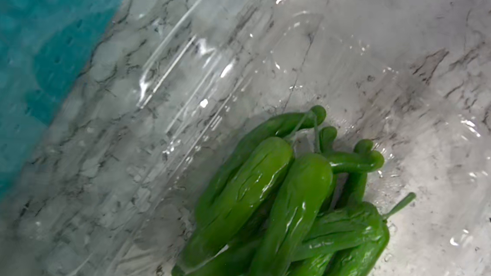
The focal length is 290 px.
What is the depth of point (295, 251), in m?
0.14
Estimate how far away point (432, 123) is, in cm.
18.4
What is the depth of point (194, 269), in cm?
14.9
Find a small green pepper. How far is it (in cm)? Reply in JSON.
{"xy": [261, 174], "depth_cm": 14.0}
